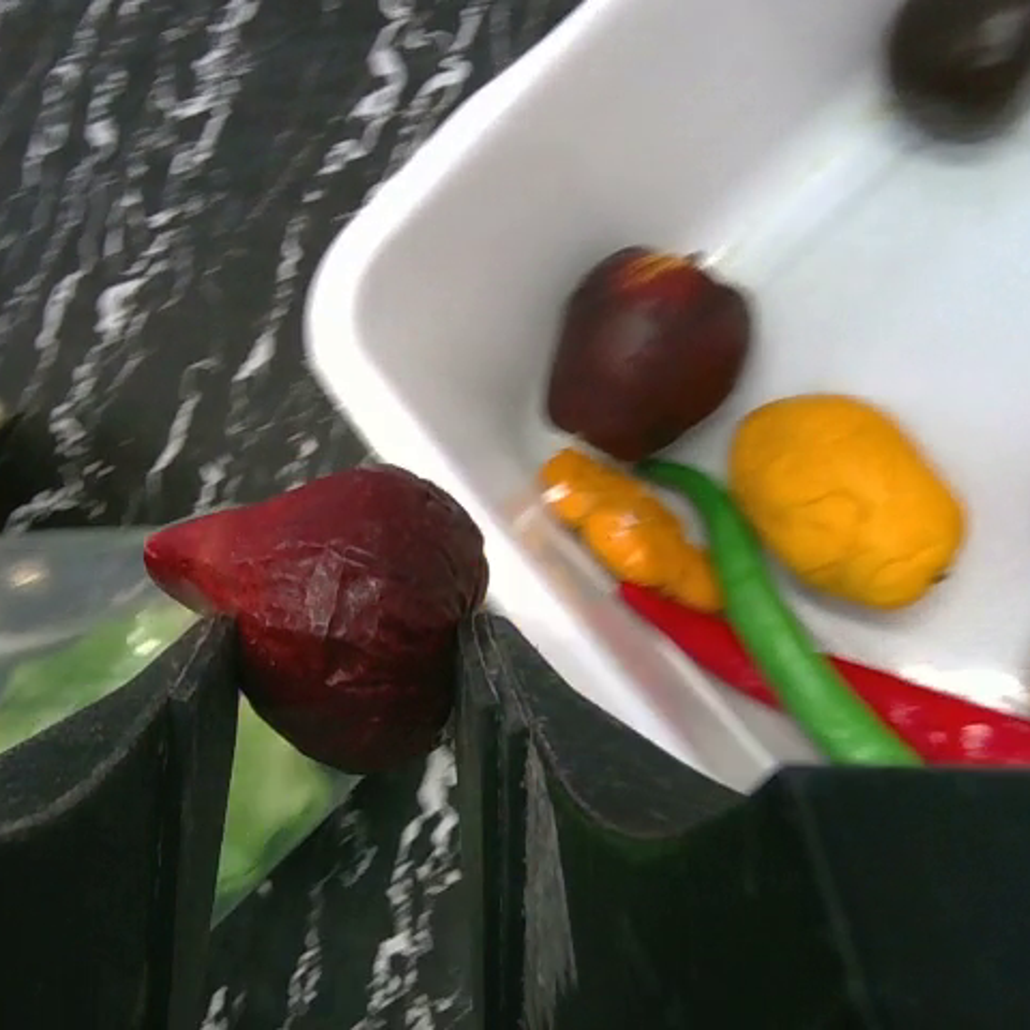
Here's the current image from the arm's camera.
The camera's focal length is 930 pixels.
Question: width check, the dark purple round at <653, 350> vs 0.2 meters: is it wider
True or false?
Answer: False

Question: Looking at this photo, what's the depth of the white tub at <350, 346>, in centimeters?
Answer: About 30.9 centimeters from the camera.

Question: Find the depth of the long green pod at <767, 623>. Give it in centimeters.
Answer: 32.7 centimeters or so.

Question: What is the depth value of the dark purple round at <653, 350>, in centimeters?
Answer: Its depth is about 34.3 centimeters.

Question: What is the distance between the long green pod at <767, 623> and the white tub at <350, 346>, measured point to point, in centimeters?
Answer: I get 17.4 centimeters.

